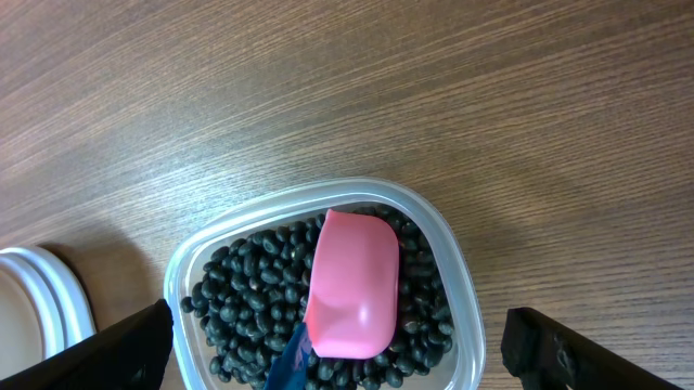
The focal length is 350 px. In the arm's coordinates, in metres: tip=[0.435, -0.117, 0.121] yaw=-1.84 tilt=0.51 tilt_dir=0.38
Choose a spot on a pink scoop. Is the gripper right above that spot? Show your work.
Pink scoop: pixel (350, 315)
Spot straight below the gripper: (396, 261)
Error right in the image ≈ -0.016 m
Error up in the image ≈ -0.021 m
Image right, in the arm's axes = (cos(yaw), sin(yaw)) = (cos(-1.84), sin(-1.84)) = (-0.266, -0.964)
Image up, in the arm's axes = (-sin(yaw), cos(yaw)) = (0.964, -0.266)
Move = error right × image right + error up × image up = -0.016 × (-0.266, -0.964) + (-0.021) × (0.964, -0.266) = (-0.016, 0.021) m
New position = tip + move = (0.435, -0.117) + (-0.016, 0.021) = (0.419, -0.096) m
Length of the move = √((-0.016)² + 0.021²) = 0.026 m
Lined up (within 0.02 m)? 0.026 ≥ 0.02, so no
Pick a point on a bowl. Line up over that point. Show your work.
Bowl: pixel (305, 200)
Spot straight below the gripper: (396, 261)
Error right in the image ≈ -0.041 m
Error up in the image ≈ 0.029 m
Image right, in the arm's axes = (cos(yaw), sin(yaw)) = (cos(-1.84), sin(-1.84)) = (-0.266, -0.964)
Image up, in the arm's axes = (-sin(yaw), cos(yaw)) = (0.964, -0.266)
Move = error right × image right + error up × image up = -0.041 × (-0.266, -0.964) + 0.029 × (0.964, -0.266) = (0.039, 0.032) m
New position = tip + move = (0.435, -0.117) + (0.039, 0.032) = (0.474, -0.085) m
Length of the move = √(0.039² + 0.032²) = 0.050 m
Already lined up (within 0.02 m)? 0.050 ≥ 0.02, so no
